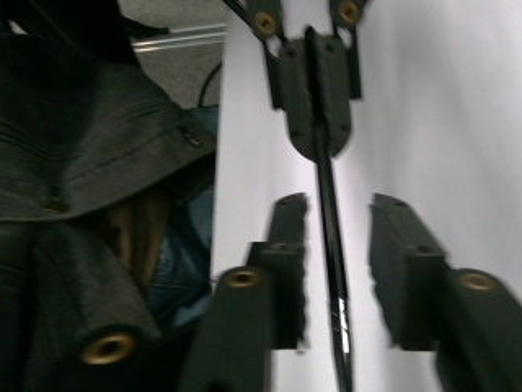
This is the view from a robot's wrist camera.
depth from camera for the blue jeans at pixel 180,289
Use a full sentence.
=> In this image, the depth of the blue jeans at pixel 180,289 is roughly 29.5 cm.
